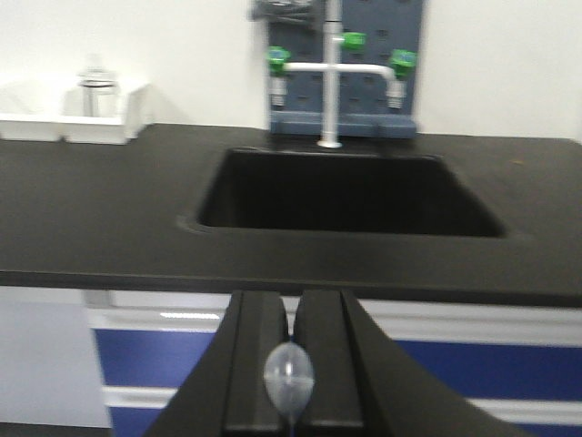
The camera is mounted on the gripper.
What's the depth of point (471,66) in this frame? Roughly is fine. Looks like 1.17 m.
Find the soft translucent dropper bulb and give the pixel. (288,375)
